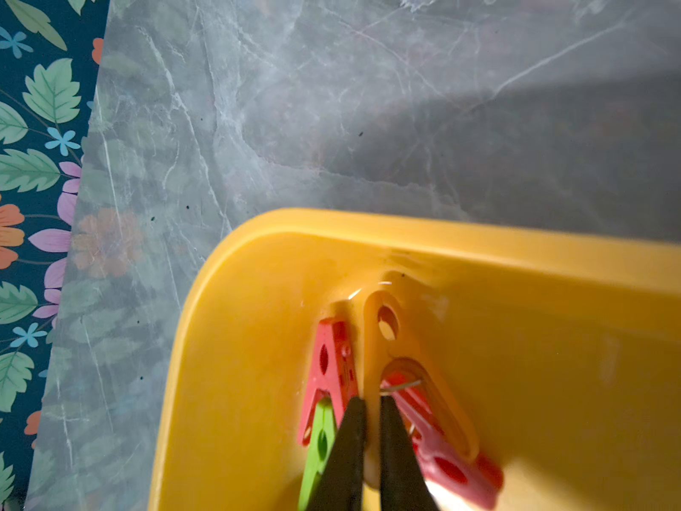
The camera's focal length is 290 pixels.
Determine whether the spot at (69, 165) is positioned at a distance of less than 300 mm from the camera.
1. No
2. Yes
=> 1. No
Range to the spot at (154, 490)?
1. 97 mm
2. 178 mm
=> 1. 97 mm
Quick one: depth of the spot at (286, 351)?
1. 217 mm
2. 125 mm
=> 2. 125 mm
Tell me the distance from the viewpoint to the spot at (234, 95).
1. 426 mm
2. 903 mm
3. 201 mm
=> 3. 201 mm
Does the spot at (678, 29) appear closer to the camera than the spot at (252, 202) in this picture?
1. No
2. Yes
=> 2. Yes
